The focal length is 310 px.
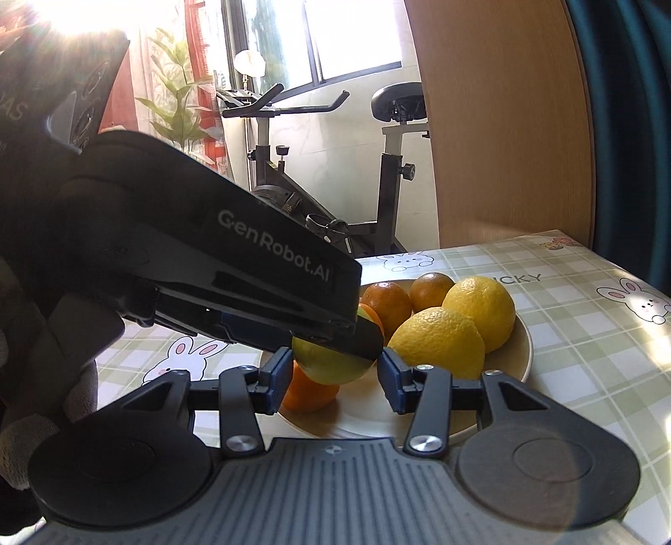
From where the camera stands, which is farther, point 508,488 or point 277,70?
point 277,70

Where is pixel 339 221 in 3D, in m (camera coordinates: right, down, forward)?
(0.029, -0.175, 0.943)

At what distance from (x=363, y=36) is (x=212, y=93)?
756mm

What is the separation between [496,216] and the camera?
0.52 m

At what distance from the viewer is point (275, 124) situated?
1.46 metres

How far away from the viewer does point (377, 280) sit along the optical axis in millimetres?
402

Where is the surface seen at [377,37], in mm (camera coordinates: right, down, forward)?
(217, -1123, 1125)

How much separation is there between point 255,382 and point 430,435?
6.0 centimetres

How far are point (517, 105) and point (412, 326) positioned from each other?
0.49 metres

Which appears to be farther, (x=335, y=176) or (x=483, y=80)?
(x=335, y=176)

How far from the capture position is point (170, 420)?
2.43 inches

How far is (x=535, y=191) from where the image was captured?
45.8 cm

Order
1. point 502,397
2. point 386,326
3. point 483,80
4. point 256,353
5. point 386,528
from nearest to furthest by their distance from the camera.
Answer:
point 386,528 → point 502,397 → point 386,326 → point 256,353 → point 483,80

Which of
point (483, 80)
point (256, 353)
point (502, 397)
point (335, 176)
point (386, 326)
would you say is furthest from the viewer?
point (335, 176)

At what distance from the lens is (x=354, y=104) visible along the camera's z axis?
47.39 inches

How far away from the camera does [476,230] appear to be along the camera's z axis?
563 millimetres

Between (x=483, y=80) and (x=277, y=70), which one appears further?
(x=277, y=70)

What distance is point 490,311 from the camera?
0.630 ft

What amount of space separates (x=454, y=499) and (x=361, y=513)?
1.6 cm

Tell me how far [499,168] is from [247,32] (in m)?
1.87

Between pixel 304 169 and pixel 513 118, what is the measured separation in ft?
3.89

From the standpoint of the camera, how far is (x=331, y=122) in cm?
131.2

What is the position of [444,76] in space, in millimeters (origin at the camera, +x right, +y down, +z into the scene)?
(209, -371, 460)
